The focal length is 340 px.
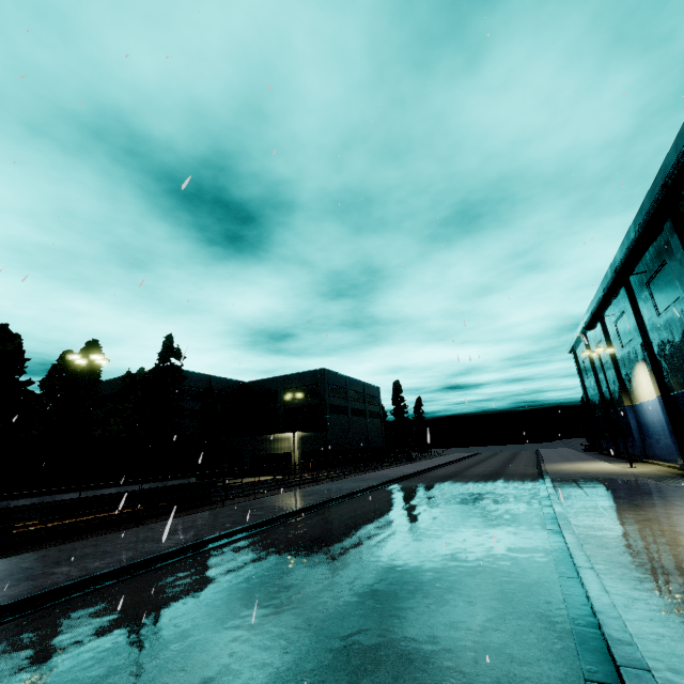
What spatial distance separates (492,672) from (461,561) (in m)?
4.74

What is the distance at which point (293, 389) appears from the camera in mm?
56406

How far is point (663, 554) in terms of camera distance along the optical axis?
7.96 meters

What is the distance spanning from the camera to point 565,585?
23.4 feet

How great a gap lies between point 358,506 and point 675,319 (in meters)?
23.0

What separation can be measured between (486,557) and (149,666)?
807 cm

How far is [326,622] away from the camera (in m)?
6.39

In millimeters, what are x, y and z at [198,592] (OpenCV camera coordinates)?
(-3451, 6017, 8211)

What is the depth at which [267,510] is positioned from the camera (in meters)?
17.7

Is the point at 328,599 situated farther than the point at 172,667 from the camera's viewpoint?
Yes

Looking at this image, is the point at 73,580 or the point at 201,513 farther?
the point at 201,513

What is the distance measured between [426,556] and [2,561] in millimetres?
13579

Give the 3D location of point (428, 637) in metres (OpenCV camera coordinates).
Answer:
(1.43, 4.91, 5.68)

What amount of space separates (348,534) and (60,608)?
8.37 m

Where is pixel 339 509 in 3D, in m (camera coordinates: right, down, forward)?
(-0.14, 8.91, 18.22)

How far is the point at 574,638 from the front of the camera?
5.28 m

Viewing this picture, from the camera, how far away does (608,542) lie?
9055 mm

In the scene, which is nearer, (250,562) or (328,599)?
(328,599)

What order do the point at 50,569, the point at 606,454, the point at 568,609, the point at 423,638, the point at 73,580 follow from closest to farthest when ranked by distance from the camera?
the point at 423,638 → the point at 568,609 → the point at 73,580 → the point at 50,569 → the point at 606,454

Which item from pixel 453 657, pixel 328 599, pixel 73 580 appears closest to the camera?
pixel 453 657

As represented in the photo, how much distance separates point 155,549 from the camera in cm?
1134

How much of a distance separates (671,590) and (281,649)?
22.9 feet

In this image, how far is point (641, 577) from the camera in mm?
6785
